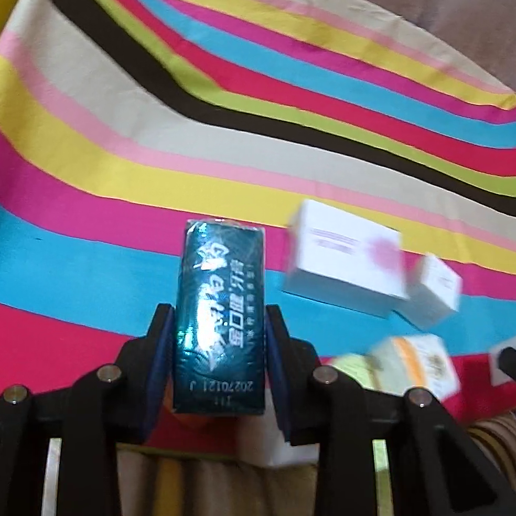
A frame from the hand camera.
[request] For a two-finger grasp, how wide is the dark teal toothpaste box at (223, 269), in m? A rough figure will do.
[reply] Roughly 0.03 metres.
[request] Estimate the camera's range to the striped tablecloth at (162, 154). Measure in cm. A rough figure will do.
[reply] Roughly 28 centimetres.
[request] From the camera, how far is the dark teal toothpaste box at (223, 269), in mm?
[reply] Roughly 109 millimetres.
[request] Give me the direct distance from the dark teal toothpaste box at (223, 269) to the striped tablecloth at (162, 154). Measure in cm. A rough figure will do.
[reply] Roughly 19 centimetres.
